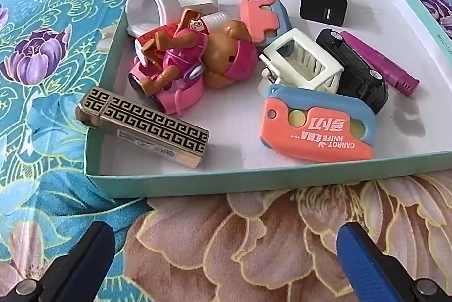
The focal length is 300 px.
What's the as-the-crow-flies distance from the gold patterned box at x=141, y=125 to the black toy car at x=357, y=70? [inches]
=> roughly 5.7 inches
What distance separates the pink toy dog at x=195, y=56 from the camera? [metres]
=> roughly 0.190 metres
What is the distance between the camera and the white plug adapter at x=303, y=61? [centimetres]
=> roughly 20.2 centimetres
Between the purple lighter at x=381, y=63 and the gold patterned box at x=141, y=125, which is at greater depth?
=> the purple lighter
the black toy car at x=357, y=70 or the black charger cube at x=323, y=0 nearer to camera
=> the black toy car
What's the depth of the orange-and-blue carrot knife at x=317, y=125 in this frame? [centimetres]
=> roughly 16.7 centimetres
